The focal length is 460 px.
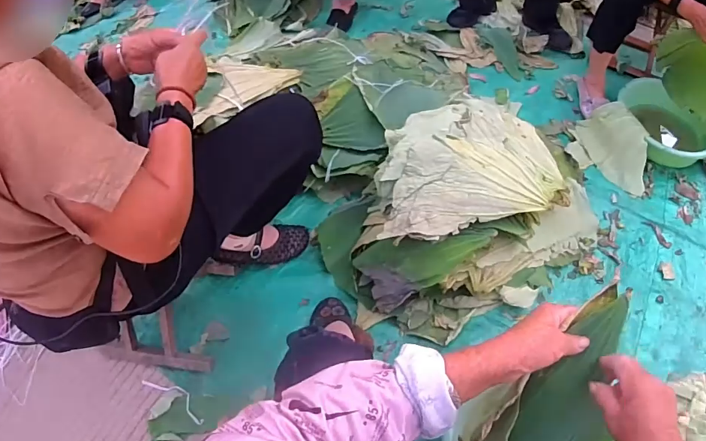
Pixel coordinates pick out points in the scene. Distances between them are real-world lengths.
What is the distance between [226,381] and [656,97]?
1.381m

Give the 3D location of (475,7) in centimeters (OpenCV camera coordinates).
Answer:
(45.0, -78.7, 152.7)

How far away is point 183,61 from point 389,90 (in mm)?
772

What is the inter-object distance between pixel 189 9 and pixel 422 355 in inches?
83.75

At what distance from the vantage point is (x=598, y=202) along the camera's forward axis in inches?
40.98

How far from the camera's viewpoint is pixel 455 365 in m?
0.397

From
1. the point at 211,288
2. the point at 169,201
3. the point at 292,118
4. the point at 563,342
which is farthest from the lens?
the point at 211,288

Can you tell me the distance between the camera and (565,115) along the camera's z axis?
1274 millimetres

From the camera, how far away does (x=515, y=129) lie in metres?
1.002

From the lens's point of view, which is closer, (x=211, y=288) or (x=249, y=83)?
(x=249, y=83)

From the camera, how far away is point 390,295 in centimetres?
89.3

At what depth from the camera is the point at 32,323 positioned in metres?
0.561

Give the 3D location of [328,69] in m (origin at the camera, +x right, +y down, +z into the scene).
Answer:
(-0.069, -0.420, 1.231)

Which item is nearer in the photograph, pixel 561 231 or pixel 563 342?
pixel 563 342

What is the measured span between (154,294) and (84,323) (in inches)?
5.31

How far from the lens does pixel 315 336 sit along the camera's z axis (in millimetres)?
498

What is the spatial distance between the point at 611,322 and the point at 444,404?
0.665ft

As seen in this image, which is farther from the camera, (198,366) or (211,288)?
(211,288)

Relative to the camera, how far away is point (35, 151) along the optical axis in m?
0.336

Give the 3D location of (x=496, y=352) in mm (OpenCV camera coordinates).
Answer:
(131, 121, 397)

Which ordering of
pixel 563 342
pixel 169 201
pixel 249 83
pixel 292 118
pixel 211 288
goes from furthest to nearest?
pixel 211 288
pixel 249 83
pixel 292 118
pixel 169 201
pixel 563 342

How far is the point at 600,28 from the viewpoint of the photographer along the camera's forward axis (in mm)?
1045

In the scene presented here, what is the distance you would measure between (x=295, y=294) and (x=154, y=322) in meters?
0.351
